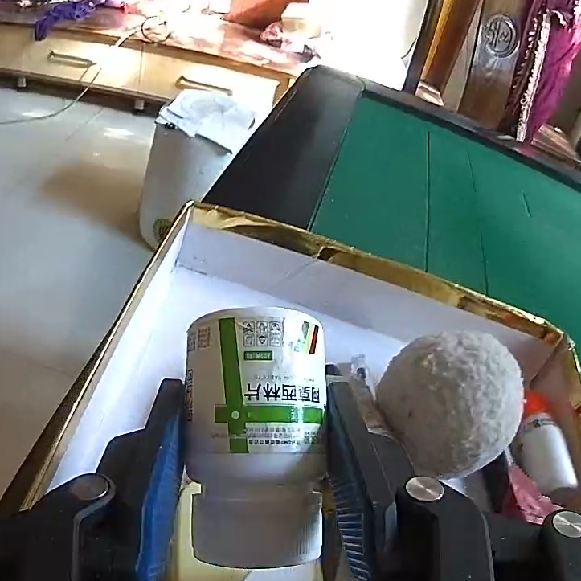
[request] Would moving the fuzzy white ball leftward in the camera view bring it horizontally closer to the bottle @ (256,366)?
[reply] yes
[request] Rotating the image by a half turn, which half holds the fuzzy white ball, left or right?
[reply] left
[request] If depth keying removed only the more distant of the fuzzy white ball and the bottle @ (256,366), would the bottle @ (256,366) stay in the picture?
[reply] yes
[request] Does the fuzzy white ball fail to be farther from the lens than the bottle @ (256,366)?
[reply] no
